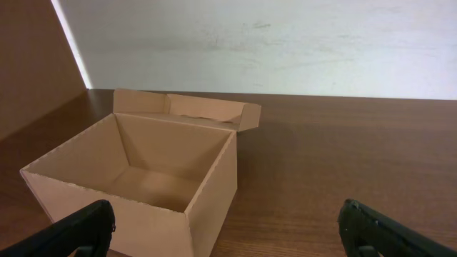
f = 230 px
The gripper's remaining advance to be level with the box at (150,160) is 23.4 centimeters.
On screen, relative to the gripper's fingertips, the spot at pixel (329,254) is lower.
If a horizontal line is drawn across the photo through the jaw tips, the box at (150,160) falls above it.
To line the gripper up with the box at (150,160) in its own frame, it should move 12.4 centimeters left and 13.3 centimeters down.
